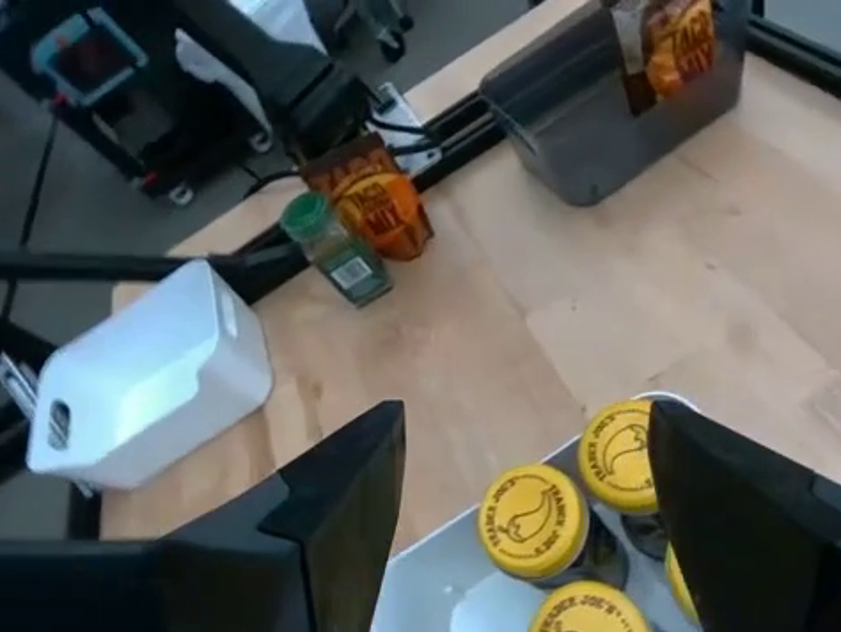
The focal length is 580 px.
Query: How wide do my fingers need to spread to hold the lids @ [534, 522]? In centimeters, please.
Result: 4.8 cm
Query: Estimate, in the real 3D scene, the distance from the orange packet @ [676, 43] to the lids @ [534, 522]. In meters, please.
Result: 0.367 m
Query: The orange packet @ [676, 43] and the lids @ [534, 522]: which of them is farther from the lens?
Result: The orange packet
